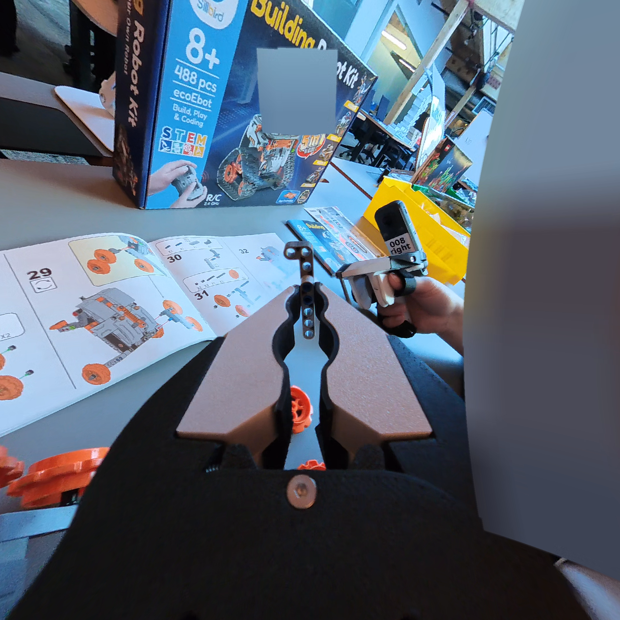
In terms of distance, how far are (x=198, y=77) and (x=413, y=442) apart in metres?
0.311

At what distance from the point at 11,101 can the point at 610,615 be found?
2.345ft

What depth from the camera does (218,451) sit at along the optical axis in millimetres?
61

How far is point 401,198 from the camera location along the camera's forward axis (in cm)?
60.1

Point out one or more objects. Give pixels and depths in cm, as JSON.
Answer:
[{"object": "blue kit box", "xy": [234, 117], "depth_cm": 27.7}, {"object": "open instruction booklet", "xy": [117, 302], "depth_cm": 19.3}, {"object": "orange hub", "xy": [300, 412], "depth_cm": 22.0}]

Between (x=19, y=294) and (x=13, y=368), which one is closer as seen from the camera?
(x=13, y=368)

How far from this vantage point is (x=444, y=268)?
595 mm

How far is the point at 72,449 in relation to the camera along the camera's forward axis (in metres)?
0.141

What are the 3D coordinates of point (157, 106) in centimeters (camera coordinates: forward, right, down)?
(22.2, -13.0, -17.4)

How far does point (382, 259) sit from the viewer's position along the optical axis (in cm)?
30.1

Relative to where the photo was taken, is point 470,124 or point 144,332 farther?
point 470,124

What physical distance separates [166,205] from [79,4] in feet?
0.517

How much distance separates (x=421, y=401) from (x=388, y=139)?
5.084 meters

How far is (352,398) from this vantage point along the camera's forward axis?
7.2cm

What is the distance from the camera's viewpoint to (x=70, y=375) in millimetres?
159

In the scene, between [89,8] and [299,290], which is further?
[89,8]

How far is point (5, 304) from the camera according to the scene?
0.166 m

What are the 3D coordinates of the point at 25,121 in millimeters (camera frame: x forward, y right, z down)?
(280, -306, -202)
